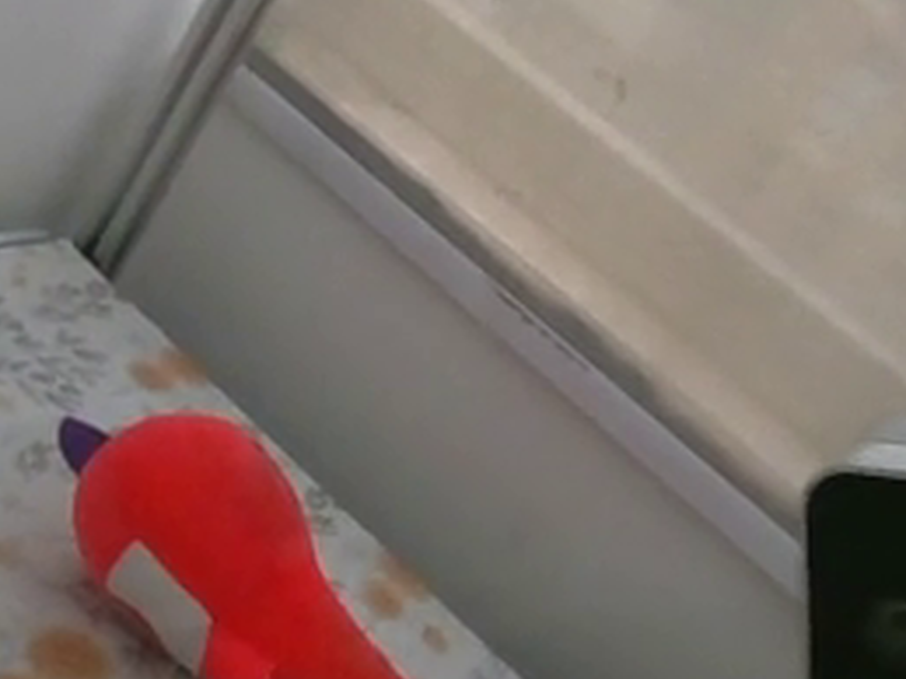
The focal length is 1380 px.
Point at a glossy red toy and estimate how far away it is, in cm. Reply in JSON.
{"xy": [194, 526], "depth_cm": 61.5}
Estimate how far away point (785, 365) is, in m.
0.851
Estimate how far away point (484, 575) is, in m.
0.929
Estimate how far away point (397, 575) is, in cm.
82.7
